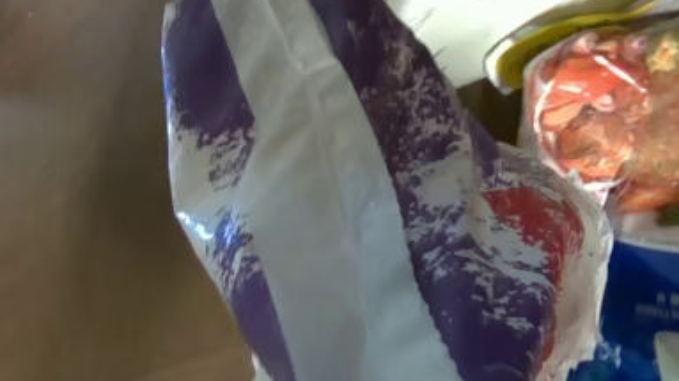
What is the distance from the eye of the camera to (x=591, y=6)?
191 millimetres

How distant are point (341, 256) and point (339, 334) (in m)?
0.011

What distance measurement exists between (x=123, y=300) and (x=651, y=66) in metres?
0.322

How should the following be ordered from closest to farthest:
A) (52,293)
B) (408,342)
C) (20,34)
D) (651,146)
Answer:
(408,342) < (651,146) < (52,293) < (20,34)

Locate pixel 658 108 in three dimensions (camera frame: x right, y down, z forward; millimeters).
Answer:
(99, -25, 170)

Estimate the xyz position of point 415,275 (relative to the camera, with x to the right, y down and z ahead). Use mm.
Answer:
(11, 12, 78)

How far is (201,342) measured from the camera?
328 mm

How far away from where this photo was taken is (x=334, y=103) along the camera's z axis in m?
0.094

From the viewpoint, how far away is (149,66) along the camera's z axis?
359mm

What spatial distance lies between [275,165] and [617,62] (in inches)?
5.14

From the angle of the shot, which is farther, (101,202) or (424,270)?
(101,202)

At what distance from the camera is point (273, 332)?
0.263ft

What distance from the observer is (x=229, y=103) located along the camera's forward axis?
10.2 cm

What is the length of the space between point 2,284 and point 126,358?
0.147 metres

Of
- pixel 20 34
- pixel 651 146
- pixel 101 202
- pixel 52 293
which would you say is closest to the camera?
pixel 651 146

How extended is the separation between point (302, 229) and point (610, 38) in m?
0.138

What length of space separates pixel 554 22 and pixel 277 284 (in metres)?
0.160

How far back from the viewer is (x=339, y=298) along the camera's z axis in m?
0.078

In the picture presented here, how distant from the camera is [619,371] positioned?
0.175 meters

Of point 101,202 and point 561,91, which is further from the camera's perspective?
point 101,202

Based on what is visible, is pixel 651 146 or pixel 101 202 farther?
pixel 101 202

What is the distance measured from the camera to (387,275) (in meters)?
0.078

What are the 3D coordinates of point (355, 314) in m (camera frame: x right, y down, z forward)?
(0.002, 0.016, 0.076)
